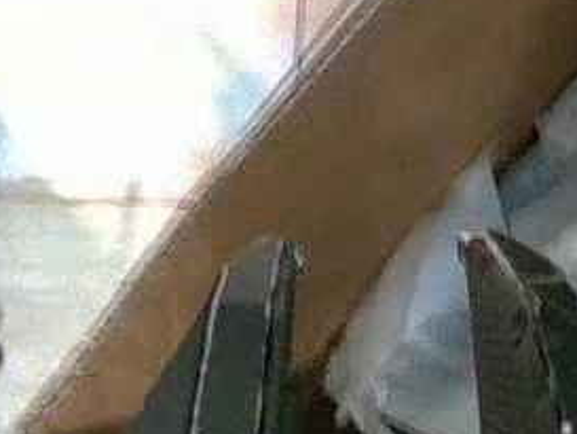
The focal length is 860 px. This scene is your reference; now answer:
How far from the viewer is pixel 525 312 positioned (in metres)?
0.090

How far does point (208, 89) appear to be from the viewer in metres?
0.762

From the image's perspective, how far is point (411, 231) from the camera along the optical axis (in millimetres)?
503

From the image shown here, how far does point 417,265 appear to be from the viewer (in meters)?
0.501

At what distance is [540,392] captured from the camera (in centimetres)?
8.2

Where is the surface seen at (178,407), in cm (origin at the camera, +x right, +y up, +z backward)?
(-1.0, -1.7, -8.0)

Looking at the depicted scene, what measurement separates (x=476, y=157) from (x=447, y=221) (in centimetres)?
4.2

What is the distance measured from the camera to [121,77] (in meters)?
0.784

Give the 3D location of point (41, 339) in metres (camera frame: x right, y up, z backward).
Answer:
(-0.204, -0.100, -0.733)

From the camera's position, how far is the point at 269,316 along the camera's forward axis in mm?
90

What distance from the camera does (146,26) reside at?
0.792 metres

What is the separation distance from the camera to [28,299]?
74.4 cm

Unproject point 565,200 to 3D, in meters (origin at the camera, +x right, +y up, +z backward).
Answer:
(0.177, 0.011, -0.549)
